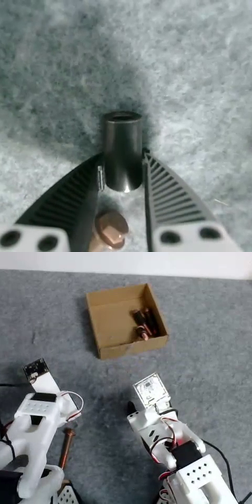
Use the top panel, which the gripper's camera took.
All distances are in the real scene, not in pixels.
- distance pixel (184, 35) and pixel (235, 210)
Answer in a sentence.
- The direct distance between pixel (184, 35) and pixel (235, 210) works out to 98 millimetres.
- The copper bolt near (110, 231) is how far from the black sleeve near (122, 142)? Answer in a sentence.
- Measured point to point, the black sleeve near (122, 142) and the copper bolt near (110, 231) are 49 millimetres apart.
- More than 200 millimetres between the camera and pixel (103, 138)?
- no
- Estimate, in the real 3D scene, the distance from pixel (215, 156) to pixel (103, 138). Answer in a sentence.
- Measured in 3D, the distance from pixel (215, 156) to pixel (103, 138) is 59 millimetres.
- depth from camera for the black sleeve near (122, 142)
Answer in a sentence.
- The depth of the black sleeve near (122, 142) is 101 millimetres.
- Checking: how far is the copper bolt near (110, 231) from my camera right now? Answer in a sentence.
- From the viewpoint of this photo, the copper bolt near (110, 231) is 119 millimetres away.
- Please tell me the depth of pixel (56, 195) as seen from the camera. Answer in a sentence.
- Pixel (56, 195) lies at roughly 94 millimetres from the camera.
